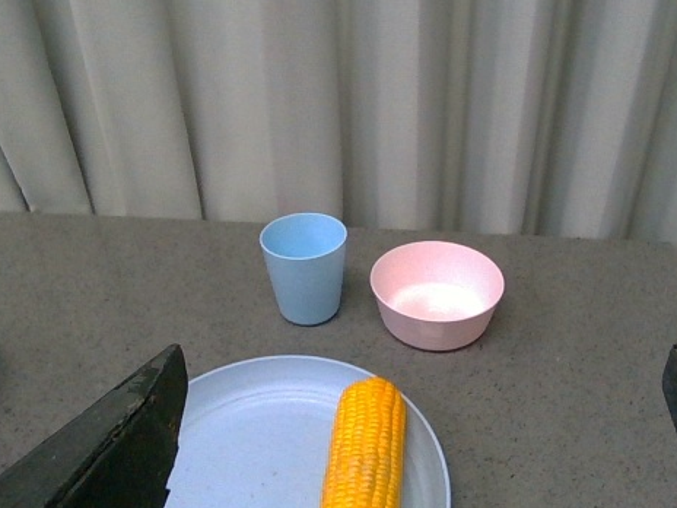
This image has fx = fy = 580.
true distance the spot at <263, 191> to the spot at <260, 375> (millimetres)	287
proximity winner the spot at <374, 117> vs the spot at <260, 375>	spot at <260, 375>
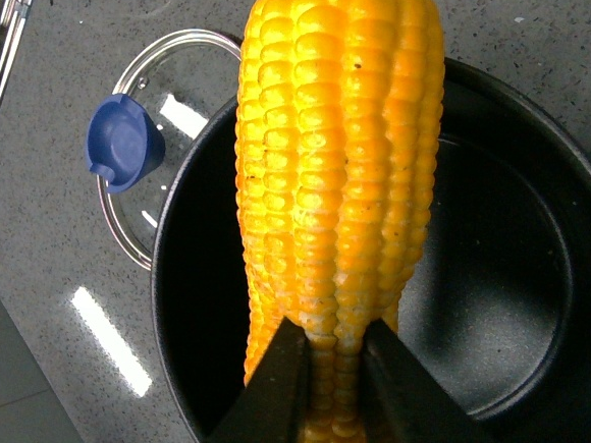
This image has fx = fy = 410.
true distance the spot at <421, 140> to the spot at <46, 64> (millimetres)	424
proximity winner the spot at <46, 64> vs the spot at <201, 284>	spot at <201, 284>
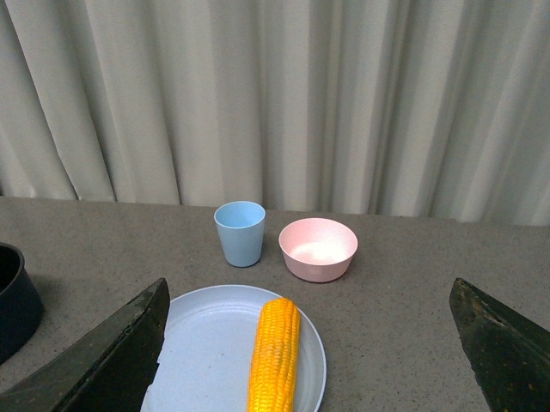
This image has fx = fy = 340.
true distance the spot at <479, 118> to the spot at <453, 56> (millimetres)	126
